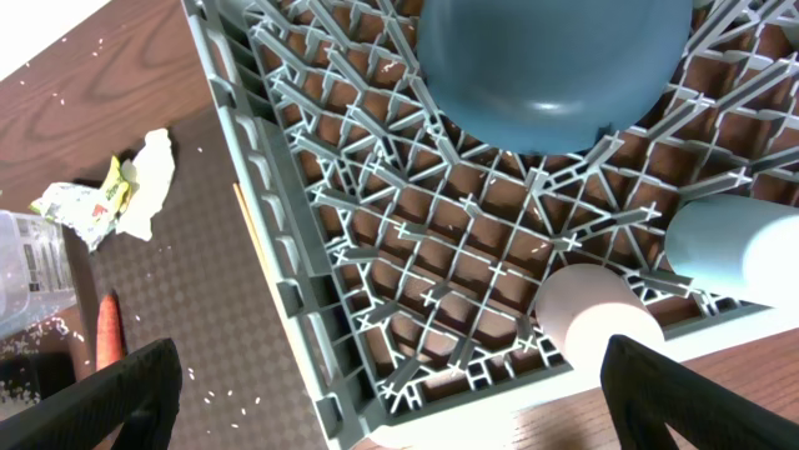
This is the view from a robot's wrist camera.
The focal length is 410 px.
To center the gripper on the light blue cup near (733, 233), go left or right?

Right

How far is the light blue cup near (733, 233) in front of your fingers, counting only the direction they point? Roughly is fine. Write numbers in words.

Fifteen centimetres

